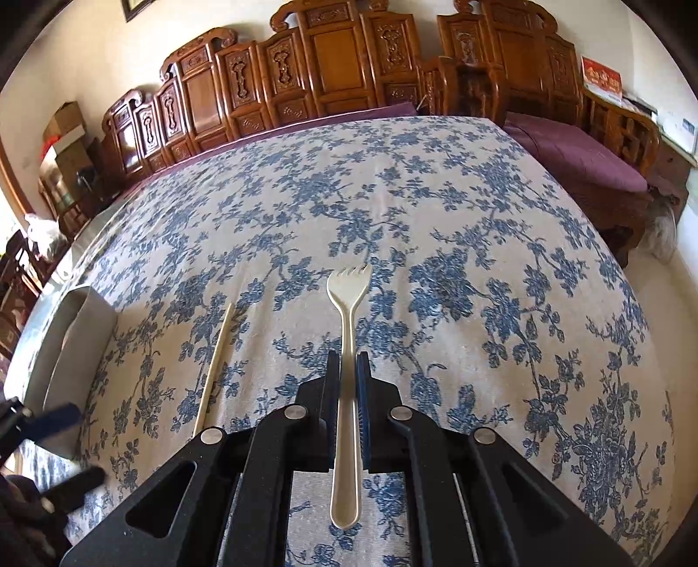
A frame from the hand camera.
- cream plastic fork (x, y): (349, 305)
- the surface at (353, 241) distance from the surface at (556, 294): 6.9 inches
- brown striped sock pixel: not in this picture
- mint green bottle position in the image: mint green bottle not visible
- chopstick (x, y): (213, 366)
